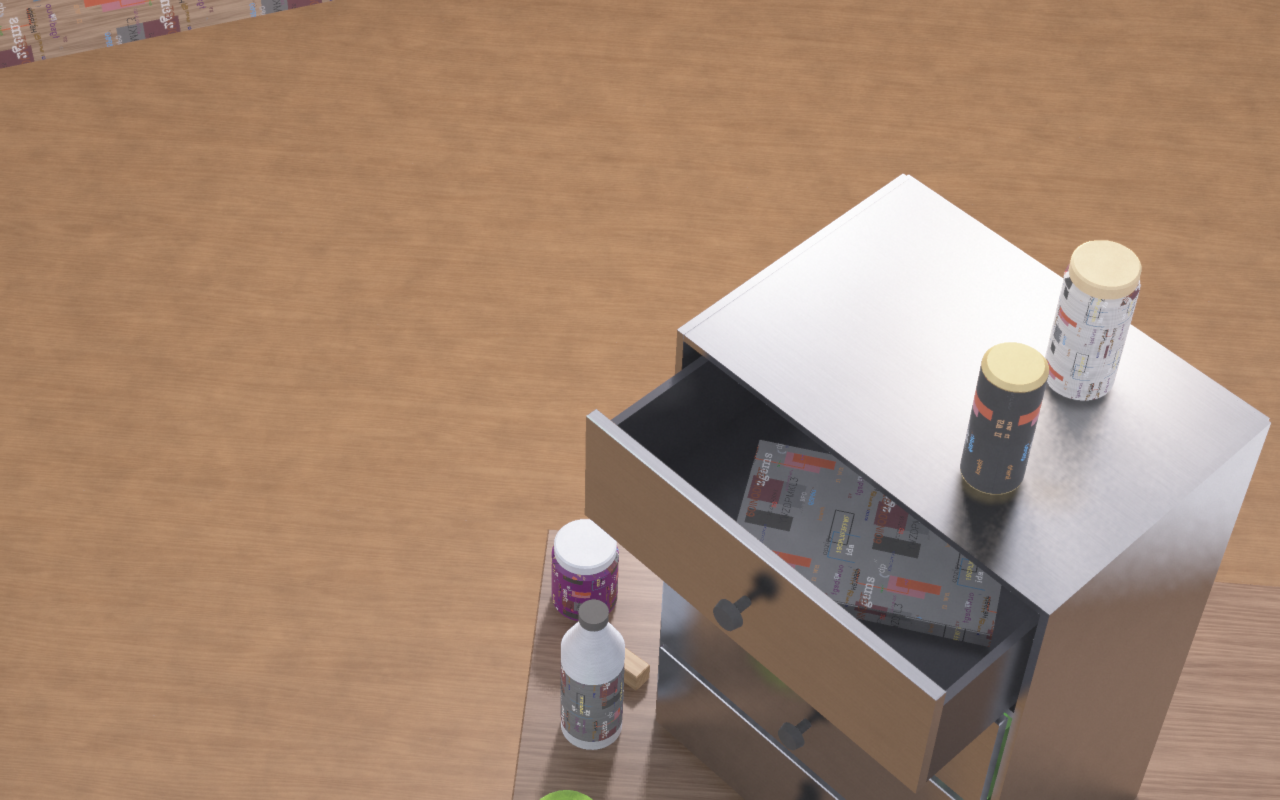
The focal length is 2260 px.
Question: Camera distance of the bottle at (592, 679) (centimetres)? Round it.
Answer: 228 centimeters

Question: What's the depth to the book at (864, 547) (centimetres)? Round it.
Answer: 197 centimeters

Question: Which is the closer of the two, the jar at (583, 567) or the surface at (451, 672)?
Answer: the jar at (583, 567)

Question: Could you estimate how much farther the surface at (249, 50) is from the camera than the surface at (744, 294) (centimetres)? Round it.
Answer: 244 centimeters

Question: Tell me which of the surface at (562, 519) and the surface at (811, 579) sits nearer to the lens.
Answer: the surface at (811, 579)

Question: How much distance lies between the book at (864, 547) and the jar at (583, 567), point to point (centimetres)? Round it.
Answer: 51 centimeters

